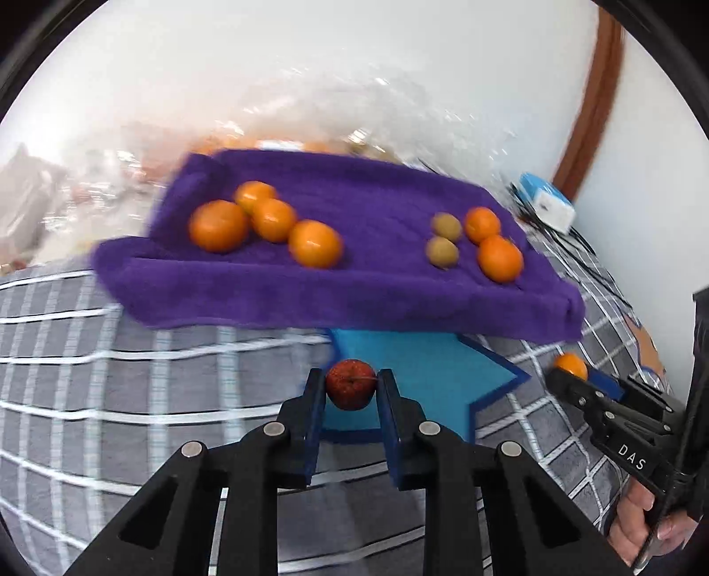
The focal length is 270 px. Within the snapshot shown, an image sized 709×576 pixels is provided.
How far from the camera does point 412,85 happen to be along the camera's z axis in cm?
32.1

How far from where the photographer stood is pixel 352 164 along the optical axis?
0.911 feet

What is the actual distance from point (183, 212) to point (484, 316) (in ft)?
0.764

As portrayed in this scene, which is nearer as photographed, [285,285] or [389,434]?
[389,434]

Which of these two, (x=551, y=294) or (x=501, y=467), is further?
(x=551, y=294)

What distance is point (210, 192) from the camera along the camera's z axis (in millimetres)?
212

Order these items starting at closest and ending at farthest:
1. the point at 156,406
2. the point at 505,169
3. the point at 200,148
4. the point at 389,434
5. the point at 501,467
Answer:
the point at 501,467, the point at 389,434, the point at 156,406, the point at 200,148, the point at 505,169

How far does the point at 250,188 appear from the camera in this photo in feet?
0.656

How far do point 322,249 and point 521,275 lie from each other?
0.191 metres

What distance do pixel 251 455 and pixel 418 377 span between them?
110 millimetres

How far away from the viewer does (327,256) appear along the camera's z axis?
17.4 cm

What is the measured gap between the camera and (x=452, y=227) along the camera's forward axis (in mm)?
233

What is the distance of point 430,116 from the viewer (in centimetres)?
32.1

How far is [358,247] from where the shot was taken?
0.213 m

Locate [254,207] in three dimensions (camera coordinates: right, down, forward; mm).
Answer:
(-76, -79, 196)

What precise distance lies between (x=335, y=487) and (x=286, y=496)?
0.023 m

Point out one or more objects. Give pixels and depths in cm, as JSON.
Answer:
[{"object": "grey checked bedcover", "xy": [132, 390], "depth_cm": 10.8}, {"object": "small red fruit", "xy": [349, 383], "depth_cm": 11.1}]

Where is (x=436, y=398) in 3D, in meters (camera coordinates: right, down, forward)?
(0.049, 0.052, 0.145)
